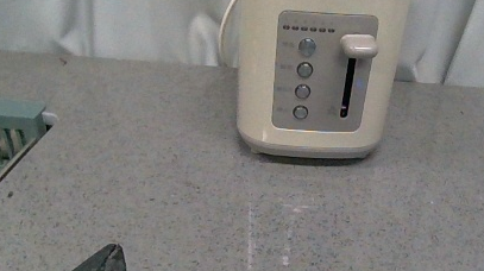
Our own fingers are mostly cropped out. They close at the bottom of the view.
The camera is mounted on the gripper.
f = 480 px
<question>Are you pointing at the toaster located at (325,1) closely enough that the miss is under 0.7in? Format: JSON</question>
<answer>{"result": false}</answer>
<question>how far ahead along the gripper direction is the toaster located at (325,1)
[inches] Format: JSON</question>
<answer>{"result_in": 13.1}</answer>
